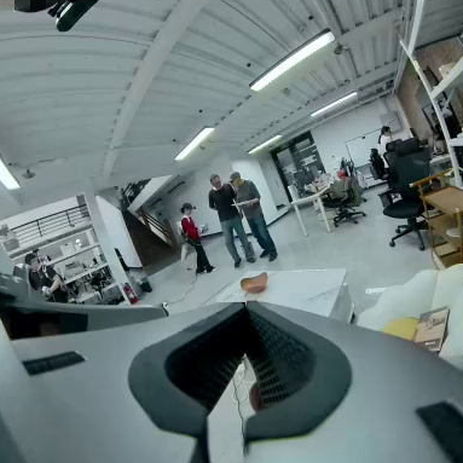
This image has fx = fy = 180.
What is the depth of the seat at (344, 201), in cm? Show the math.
Actual span ≈ 67.2 cm
Opposite edges: (325, 208), (359, 197)
Apparent span = √((359 − 325)² + (208 − 197)²) = 36 px
Distance = focal length × actual span ÷ apparent span = 180 × 67.2 ÷ 36 = 336.0 cm
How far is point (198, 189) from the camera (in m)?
5.338
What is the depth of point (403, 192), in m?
1.849
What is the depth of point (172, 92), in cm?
216.1
